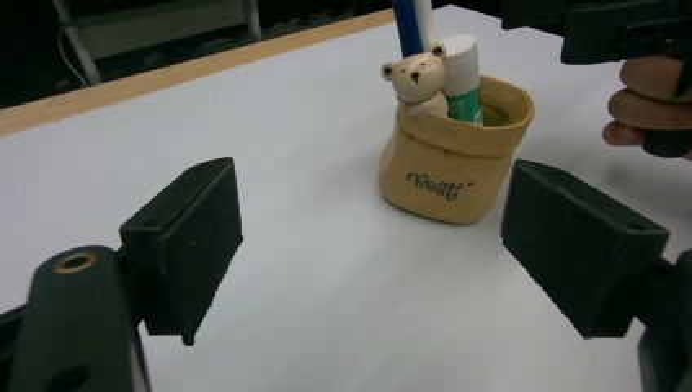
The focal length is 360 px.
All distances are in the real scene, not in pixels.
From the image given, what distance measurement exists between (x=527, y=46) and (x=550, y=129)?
0.214m

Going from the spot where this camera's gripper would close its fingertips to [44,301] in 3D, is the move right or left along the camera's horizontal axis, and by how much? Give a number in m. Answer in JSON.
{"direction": "left", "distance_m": 0.057}

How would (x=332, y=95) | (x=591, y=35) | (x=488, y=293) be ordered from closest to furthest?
(x=591, y=35)
(x=488, y=293)
(x=332, y=95)

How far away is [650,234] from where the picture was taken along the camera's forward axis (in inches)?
2.71

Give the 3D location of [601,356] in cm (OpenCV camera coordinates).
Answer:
(12.8, 8.0, 17.5)

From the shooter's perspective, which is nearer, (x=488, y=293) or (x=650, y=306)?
(x=650, y=306)

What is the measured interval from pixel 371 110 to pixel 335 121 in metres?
0.041

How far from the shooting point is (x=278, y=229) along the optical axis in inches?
9.12

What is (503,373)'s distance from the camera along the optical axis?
0.168m

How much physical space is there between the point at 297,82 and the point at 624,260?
35.8 cm

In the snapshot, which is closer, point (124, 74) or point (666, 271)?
point (666, 271)

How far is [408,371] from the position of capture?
0.551 ft

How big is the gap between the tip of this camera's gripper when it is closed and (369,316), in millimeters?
99

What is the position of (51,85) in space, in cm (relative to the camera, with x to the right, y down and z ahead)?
(-116.2, -43.7, 138.9)

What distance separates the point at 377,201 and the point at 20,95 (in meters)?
1.775

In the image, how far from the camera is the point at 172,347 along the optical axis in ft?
0.568

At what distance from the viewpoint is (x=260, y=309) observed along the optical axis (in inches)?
7.46

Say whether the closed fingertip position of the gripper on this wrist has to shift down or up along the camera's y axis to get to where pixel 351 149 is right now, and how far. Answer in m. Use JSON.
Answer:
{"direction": "up", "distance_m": 0.041}

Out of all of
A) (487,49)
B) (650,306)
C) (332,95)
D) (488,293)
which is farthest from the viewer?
(487,49)

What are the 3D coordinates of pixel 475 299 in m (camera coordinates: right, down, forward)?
(0.073, 0.058, 0.197)

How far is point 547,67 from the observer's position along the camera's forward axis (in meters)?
0.429

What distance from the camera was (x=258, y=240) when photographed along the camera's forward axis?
0.224m

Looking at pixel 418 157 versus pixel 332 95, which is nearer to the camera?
pixel 418 157

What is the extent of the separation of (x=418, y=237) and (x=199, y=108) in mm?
244

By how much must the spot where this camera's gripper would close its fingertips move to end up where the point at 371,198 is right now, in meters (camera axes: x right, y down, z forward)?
(0.009, -0.001, 0.143)

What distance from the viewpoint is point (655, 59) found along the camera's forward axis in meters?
0.201
